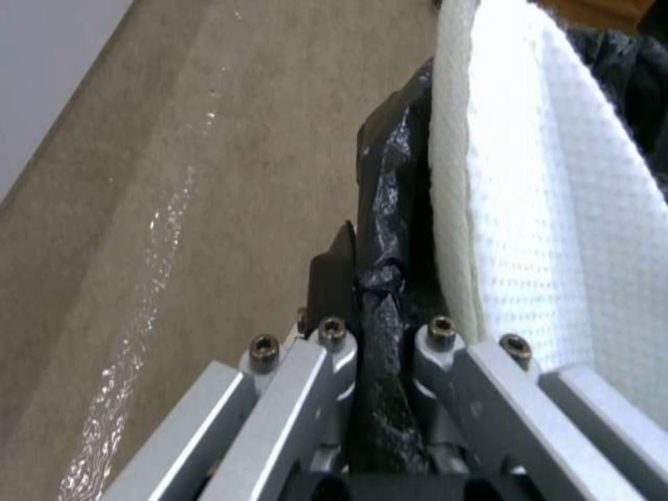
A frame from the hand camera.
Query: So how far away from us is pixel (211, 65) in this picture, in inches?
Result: around 29.2 inches
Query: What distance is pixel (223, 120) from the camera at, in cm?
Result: around 68.7 centimeters
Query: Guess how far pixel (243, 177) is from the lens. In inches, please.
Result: around 25.3 inches
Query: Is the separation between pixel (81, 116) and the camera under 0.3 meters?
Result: no
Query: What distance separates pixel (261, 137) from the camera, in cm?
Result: around 69.2 centimeters
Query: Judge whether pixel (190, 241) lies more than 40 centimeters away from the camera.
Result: yes
